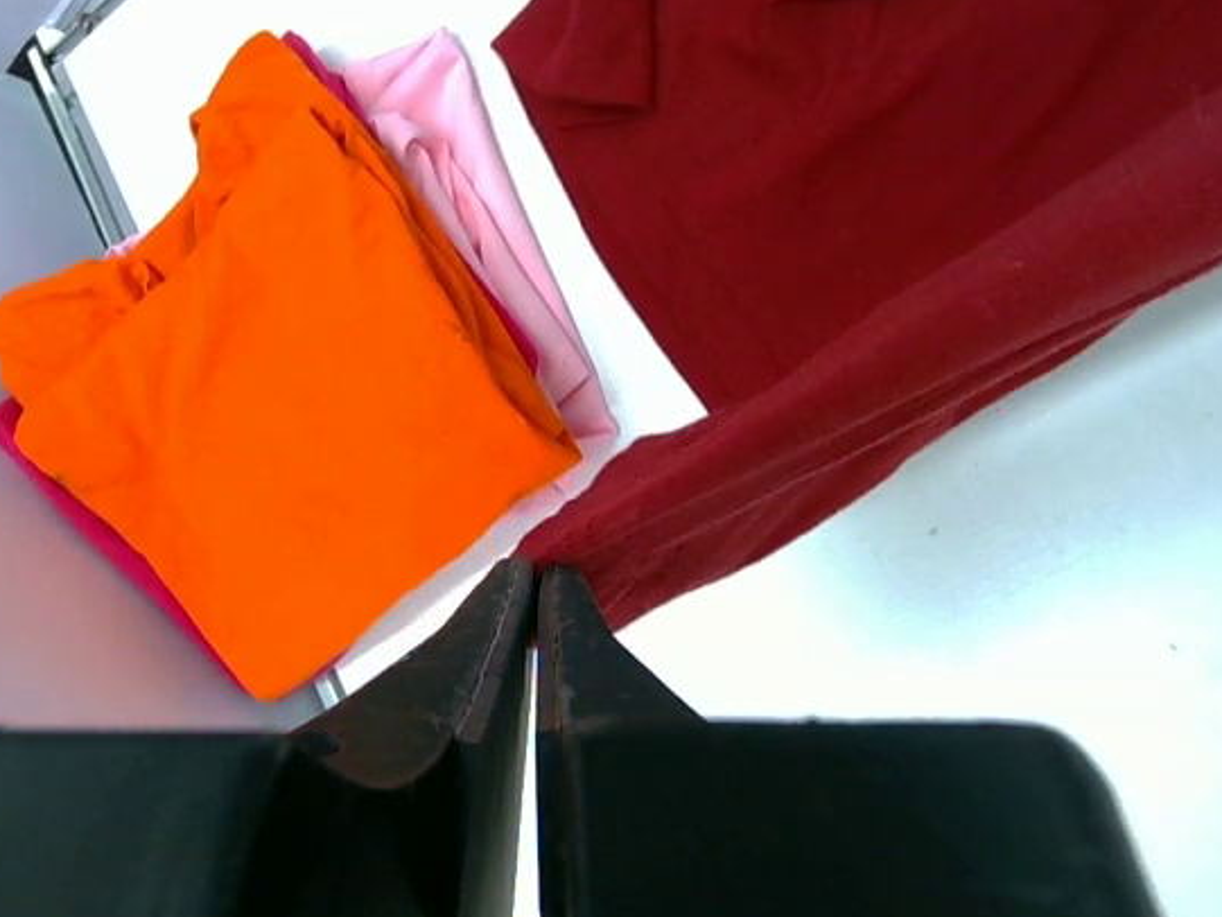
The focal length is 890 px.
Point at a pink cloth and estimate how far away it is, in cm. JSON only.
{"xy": [416, 91], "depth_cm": 40.1}
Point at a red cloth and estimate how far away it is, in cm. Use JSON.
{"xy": [879, 168], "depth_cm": 33.7}
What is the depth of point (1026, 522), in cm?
33.9
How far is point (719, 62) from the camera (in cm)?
35.5
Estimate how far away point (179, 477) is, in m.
0.418
